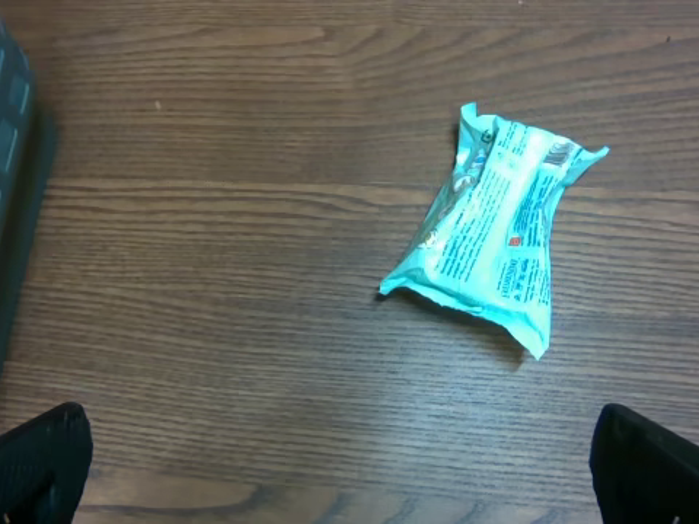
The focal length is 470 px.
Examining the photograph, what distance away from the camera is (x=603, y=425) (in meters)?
0.087

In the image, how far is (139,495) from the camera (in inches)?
8.57

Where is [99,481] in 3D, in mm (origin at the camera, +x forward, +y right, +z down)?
(221, -120, 105)

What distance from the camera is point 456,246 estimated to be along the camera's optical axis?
0.226m

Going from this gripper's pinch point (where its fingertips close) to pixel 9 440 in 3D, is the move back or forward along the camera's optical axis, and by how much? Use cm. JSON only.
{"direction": "back", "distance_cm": 2.2}

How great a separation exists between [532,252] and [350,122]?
0.133 metres

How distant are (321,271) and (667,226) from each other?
0.187 meters

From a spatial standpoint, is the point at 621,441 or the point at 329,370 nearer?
the point at 621,441

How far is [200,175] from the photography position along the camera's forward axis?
279 millimetres

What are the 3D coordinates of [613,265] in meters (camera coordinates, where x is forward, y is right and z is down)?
(0.250, 0.138, 0.002)

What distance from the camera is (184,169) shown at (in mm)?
281

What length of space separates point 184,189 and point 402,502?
20.4 centimetres

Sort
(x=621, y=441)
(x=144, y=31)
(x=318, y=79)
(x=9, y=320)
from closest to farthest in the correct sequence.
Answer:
(x=621, y=441) → (x=9, y=320) → (x=318, y=79) → (x=144, y=31)

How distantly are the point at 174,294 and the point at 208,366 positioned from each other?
0.146ft

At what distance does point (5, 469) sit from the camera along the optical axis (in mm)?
69

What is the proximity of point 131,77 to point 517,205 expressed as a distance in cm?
25.7

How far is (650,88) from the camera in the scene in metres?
0.289

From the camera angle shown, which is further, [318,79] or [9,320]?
[318,79]

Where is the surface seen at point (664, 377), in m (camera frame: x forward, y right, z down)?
(0.228, 0.151, 0.055)

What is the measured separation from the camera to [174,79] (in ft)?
1.006

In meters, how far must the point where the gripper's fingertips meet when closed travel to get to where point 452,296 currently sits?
0.138

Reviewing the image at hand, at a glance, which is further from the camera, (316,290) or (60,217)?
(60,217)

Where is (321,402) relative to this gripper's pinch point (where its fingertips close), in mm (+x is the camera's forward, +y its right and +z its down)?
(135, -10, 34)

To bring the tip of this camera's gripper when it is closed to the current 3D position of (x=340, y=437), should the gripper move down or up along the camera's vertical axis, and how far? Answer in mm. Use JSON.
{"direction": "down", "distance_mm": 49}

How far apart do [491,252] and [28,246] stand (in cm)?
25.5

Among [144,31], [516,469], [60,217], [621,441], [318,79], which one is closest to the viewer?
[621,441]

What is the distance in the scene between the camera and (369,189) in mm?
271
